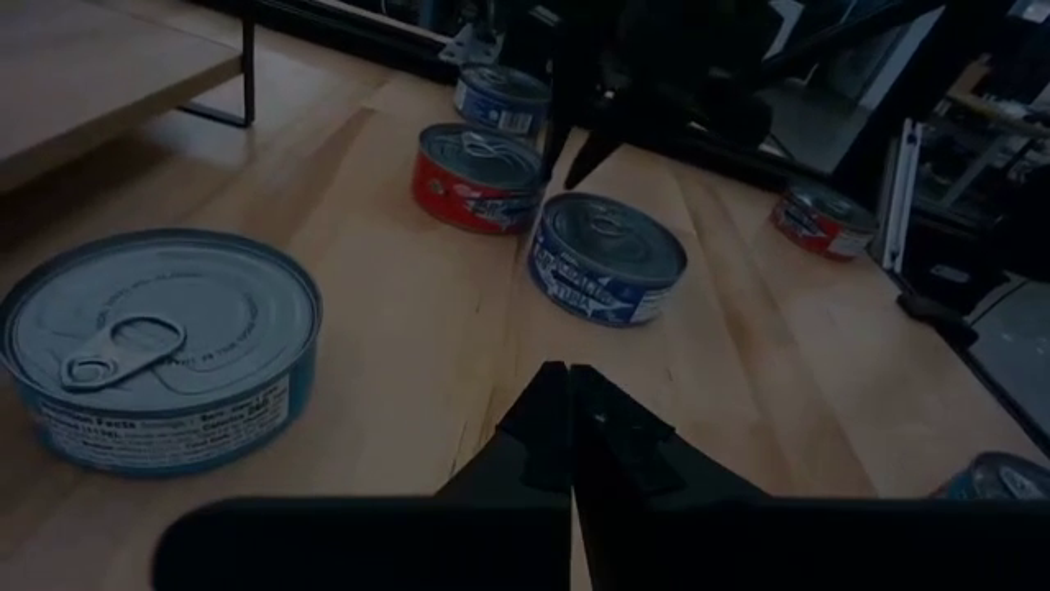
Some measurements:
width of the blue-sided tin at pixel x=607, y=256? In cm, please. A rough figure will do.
8 cm
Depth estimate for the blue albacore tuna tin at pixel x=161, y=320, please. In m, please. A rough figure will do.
0.16 m
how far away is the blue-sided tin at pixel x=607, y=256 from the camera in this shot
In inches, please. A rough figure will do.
11 in
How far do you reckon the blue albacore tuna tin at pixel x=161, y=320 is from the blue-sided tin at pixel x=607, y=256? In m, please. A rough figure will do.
0.19 m
